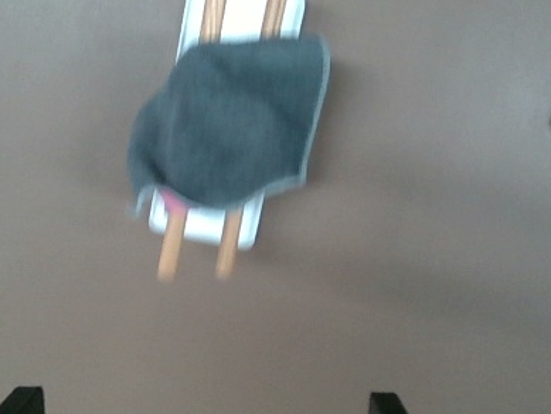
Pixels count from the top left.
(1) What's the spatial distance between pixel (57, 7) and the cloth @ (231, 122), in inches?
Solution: 8.9 inches.
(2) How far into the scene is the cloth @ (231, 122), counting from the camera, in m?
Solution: 0.402 meters.
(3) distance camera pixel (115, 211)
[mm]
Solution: 538 millimeters.
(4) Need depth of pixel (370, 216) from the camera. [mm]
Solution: 551 millimeters.
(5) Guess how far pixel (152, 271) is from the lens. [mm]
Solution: 553 millimeters.
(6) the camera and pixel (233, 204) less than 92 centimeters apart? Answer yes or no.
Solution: Yes.
